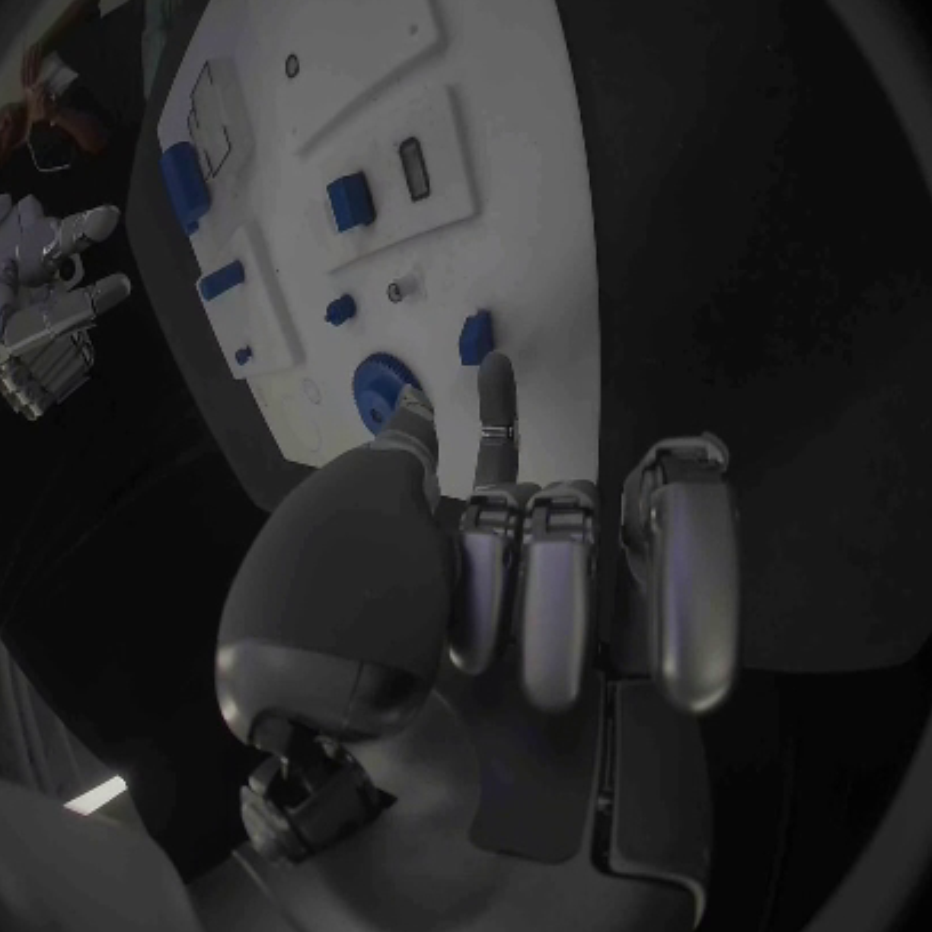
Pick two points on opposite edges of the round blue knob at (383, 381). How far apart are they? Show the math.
True size ≈ 4.3 cm
Edge pixels: (358, 409), (401, 362)
Apparent size = √((401 - 358)² + (409 - 362)²) = 64 px
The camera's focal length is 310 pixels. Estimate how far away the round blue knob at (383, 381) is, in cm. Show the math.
Distance from the camera = focal length · true size / apparent size = 310 · 4.3 / 64 = 20.8 cm
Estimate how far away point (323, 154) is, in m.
0.15
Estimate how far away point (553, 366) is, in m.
0.16
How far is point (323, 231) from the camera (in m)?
0.17
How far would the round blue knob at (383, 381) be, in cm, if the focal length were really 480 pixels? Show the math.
Distance from the camera = focal length · true size / apparent size = 480 · 4.3 / 64 = 32.2 cm
